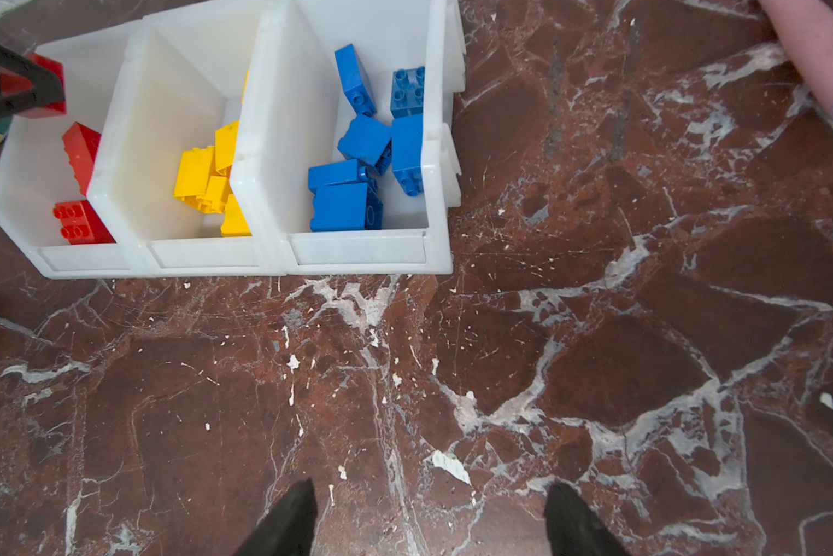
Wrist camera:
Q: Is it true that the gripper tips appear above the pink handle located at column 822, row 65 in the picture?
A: No.
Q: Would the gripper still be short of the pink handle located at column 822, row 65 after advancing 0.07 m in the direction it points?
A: yes
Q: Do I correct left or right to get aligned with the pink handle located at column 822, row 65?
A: Should be right.
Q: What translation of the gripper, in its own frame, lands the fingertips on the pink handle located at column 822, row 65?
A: Go 0.222 m right, 0.098 m up and 0.169 m forward.
